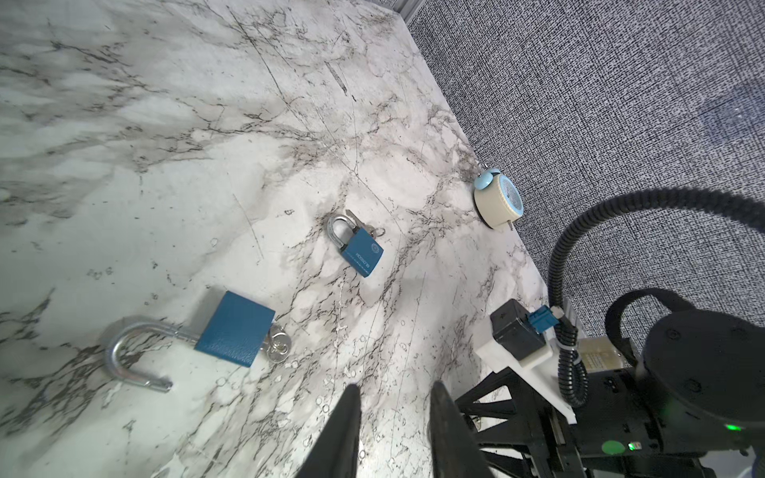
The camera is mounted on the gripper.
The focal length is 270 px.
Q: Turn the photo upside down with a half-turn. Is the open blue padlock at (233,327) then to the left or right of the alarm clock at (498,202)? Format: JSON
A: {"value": "right"}
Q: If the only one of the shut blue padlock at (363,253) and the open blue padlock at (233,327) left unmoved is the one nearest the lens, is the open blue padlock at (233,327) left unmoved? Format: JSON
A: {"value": "yes"}
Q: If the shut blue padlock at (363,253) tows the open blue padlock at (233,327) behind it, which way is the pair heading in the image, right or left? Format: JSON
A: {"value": "right"}
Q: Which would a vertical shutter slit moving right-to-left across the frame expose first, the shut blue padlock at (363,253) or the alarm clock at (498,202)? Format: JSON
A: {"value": "the alarm clock"}
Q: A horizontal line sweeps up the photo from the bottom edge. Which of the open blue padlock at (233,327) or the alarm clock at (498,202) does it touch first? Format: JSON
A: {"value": "the open blue padlock"}
